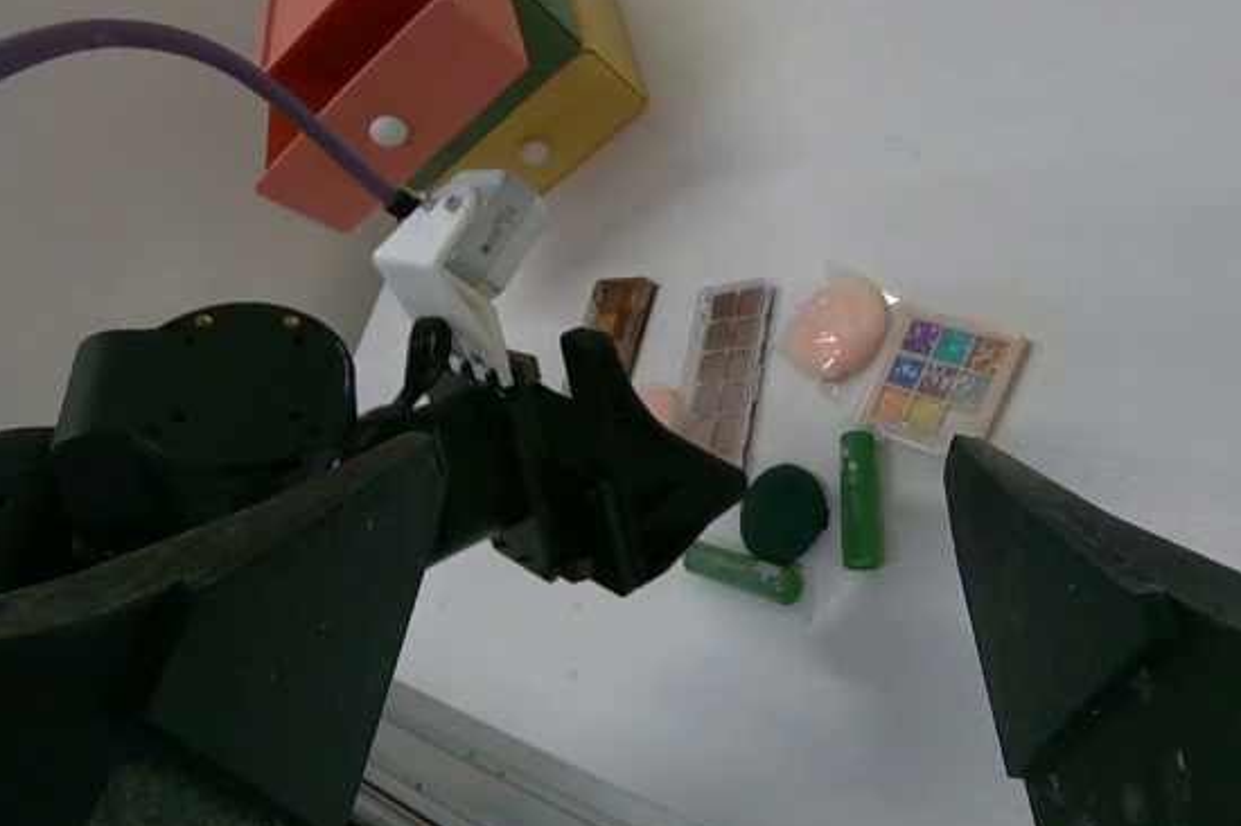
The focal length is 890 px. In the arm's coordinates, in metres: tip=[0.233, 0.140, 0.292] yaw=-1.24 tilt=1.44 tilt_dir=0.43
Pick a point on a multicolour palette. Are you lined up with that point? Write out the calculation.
Multicolour palette: pixel (946, 371)
Going straight down, the gripper lands at: (1147, 684)
Gap right in the image ≈ -0.060 m
Gap up in the image ≈ 0.153 m
Image right, in the arm's axes = (cos(yaw), sin(yaw)) = (cos(-1.24), sin(-1.24)) = (0.325, -0.946)
Image up, in the arm's axes = (-sin(yaw), cos(yaw)) = (0.946, 0.325)
Move = gap right · image right + gap up · image up = -0.060 · (0.325, -0.946) + 0.153 · (0.946, 0.325) = (0.125, 0.106) m
Goal = tip + move = (0.233, 0.140) + (0.125, 0.106) = (0.358, 0.246) m
Length of the move = √(0.125² + 0.106²) = 0.164 m
Lined up (within 0.02 m)? 0.164 ≥ 0.02, so no
